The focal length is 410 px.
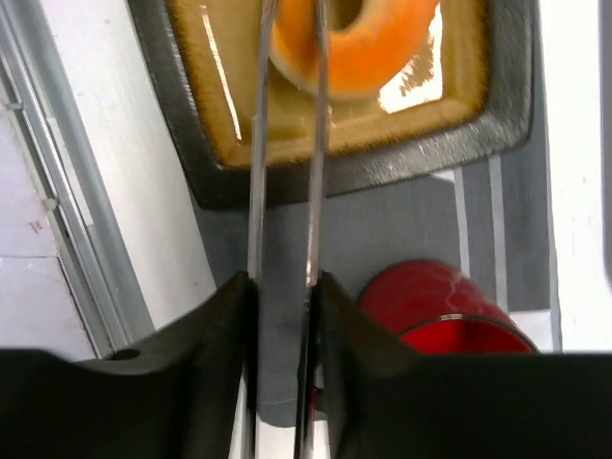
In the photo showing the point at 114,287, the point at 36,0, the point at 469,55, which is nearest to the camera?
the point at 469,55

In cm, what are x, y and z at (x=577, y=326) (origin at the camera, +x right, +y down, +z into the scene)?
(18.3, 6.6, 27.2)

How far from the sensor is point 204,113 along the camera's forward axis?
0.753 feet

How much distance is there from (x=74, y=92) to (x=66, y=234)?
0.094m

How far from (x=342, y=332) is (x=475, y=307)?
12.9 centimetres

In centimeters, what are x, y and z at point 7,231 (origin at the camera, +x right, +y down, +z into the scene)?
(-20.3, 0.1, 27.0)

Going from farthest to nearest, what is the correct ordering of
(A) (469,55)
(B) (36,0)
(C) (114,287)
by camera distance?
(C) (114,287)
(B) (36,0)
(A) (469,55)

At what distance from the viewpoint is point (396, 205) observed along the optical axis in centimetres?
25.2

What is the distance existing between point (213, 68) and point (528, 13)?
0.545 feet

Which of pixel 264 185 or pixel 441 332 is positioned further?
pixel 441 332

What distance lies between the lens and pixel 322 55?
7.08 inches

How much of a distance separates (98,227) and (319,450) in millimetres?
229

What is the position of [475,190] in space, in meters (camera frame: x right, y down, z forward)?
(0.103, -0.024, 0.246)

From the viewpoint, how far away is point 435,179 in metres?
0.247

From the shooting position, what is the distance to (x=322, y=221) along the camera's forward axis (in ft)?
0.842

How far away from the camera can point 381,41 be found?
17.5 centimetres

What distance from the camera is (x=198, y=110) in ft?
0.748

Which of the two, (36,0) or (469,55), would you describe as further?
(36,0)

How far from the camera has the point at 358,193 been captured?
25.2 centimetres

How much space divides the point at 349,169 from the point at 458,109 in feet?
0.222

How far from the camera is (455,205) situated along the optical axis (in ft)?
0.821

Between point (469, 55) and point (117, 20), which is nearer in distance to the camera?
point (469, 55)

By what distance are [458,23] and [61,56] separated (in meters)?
0.232
